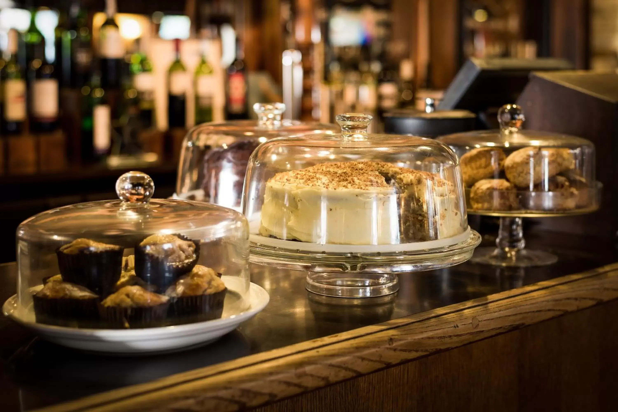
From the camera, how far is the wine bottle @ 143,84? 12 feet.
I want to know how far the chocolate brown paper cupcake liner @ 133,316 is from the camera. 4 feet.
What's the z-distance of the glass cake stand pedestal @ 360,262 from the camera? 5 feet.
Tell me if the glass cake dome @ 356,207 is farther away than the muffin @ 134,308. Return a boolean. True
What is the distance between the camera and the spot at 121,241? 4 feet.
